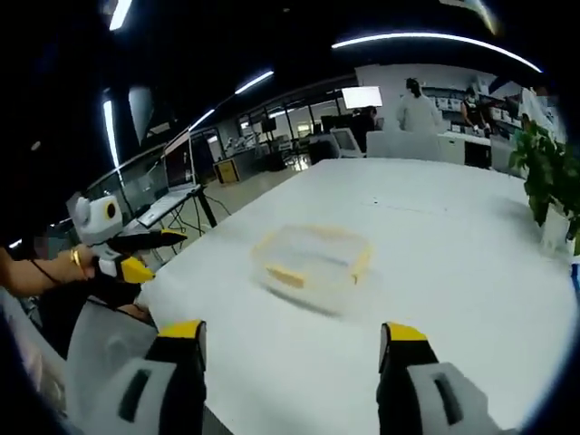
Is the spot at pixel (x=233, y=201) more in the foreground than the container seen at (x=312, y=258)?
no

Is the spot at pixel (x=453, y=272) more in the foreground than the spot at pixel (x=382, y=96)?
yes

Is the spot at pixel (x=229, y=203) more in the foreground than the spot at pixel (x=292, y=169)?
yes

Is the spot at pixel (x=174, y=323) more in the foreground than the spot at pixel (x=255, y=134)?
yes

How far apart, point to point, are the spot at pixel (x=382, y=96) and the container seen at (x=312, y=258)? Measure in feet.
approximately 16 ft

